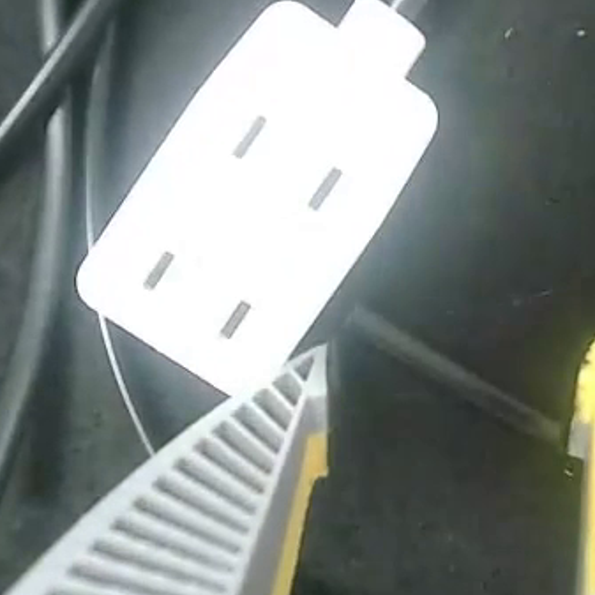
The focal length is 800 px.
1. What's the span of the white outlet block at x=255, y=242 along its longest direction?
a. 9.1cm
b. 3.6cm
c. 2.3cm
d. 5.8cm
d. 5.8cm
2. Tell me the distance from the viewpoint to the white outlet block at x=255, y=242.
a. 6.1cm
b. 10.9cm
b. 10.9cm
3. What would you say the width of the white outlet block at x=255, y=242 is?
a. 5.9cm
b. 3.0cm
c. 1.5cm
b. 3.0cm
